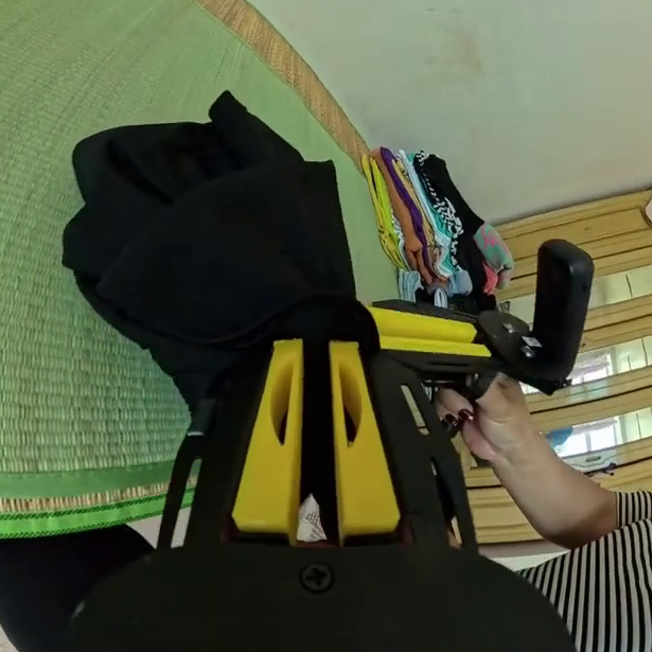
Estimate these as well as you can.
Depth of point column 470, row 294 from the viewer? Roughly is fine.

About 128cm.

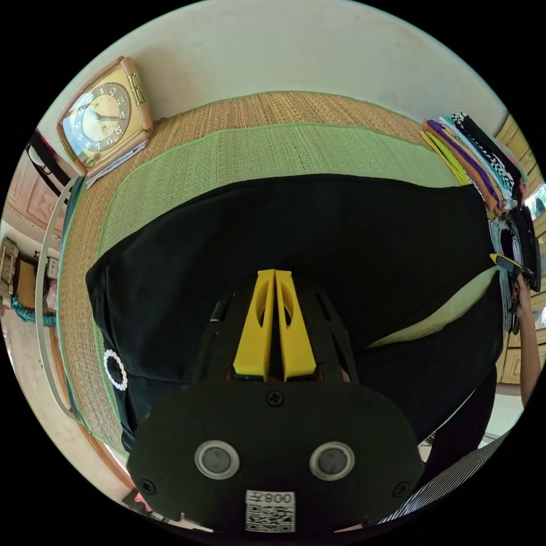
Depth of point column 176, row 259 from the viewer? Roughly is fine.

About 20cm.

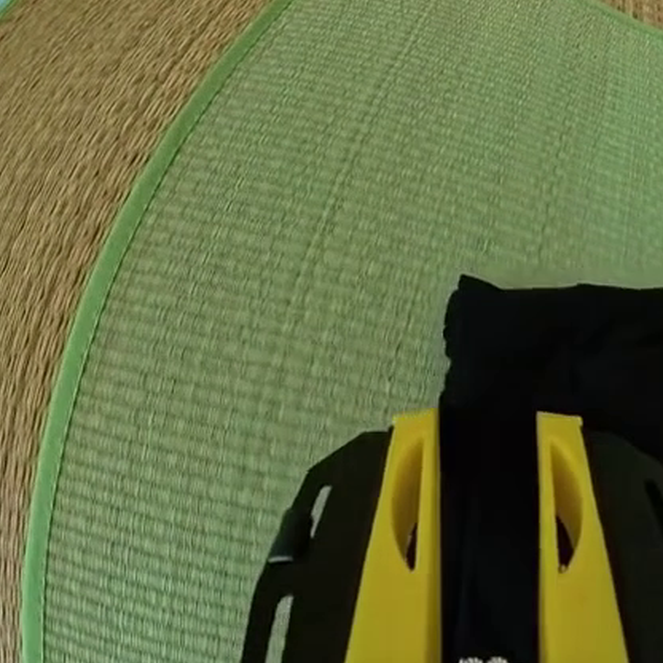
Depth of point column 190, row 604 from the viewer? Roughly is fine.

About 18cm.

